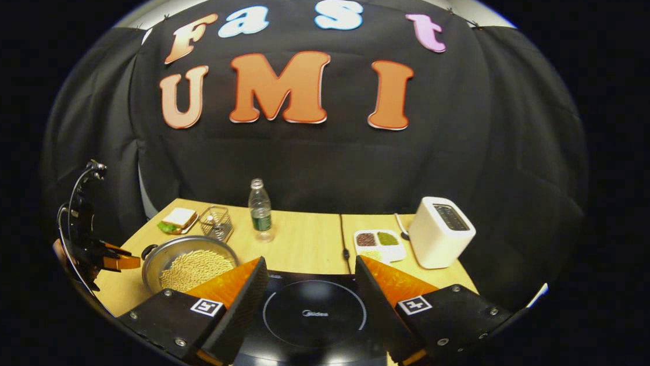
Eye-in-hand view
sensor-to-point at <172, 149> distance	64.9 cm
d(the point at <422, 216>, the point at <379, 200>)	30.1 cm
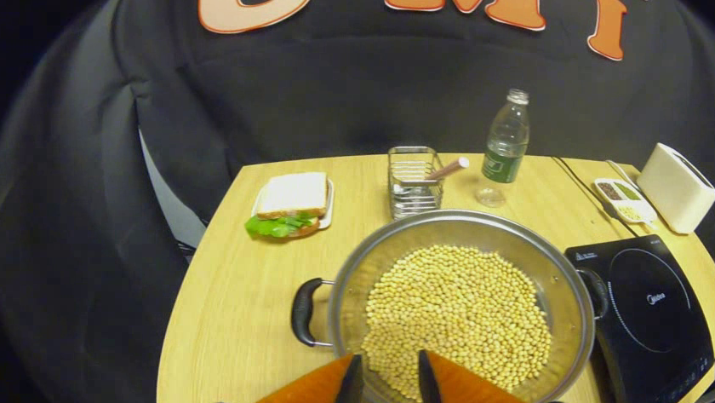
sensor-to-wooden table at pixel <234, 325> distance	27.3 cm
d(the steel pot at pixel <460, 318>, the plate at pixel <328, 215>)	25.0 cm
